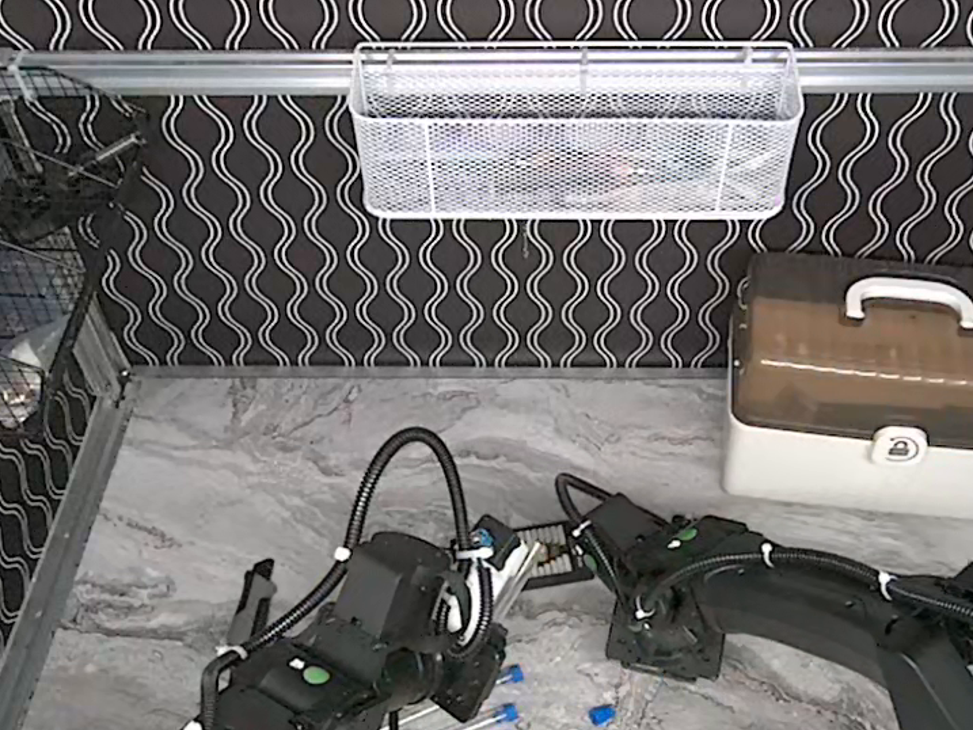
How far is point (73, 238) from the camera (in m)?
1.111
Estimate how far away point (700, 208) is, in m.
0.932
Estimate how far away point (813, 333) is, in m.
0.963
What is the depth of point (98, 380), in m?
1.251
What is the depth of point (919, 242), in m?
1.130
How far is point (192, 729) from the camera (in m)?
0.533
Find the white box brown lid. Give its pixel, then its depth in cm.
(855, 384), 93.8 cm
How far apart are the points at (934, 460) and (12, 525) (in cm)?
94.7
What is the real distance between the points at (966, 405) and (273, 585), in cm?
74.0
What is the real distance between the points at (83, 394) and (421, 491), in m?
0.450
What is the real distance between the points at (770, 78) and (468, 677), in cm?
61.9
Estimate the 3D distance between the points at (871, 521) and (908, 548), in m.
0.049
